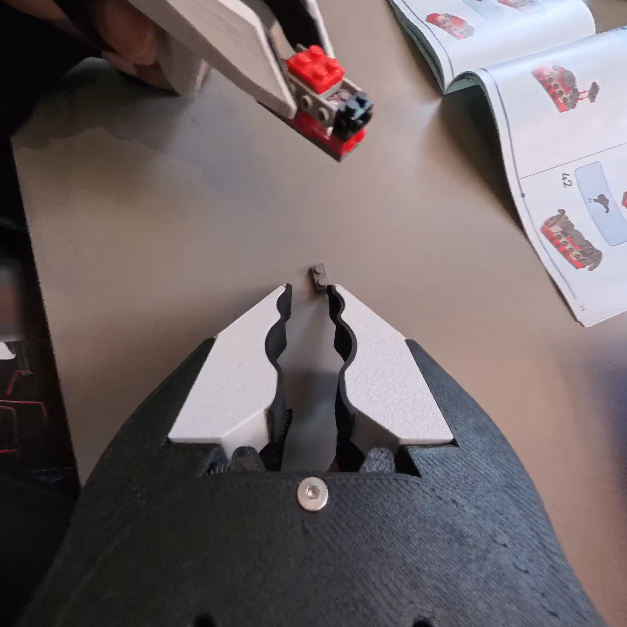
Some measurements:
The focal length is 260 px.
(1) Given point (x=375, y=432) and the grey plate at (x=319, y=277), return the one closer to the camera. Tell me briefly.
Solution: Of the grey plate at (x=319, y=277) and point (x=375, y=432), the one nearer the lens is point (x=375, y=432).
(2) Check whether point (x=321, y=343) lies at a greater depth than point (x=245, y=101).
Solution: nope
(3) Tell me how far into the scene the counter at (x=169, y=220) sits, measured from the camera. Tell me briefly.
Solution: Looking through the camera, the counter at (x=169, y=220) is about 0.164 metres away.
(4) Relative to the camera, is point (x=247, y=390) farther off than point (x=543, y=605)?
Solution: yep
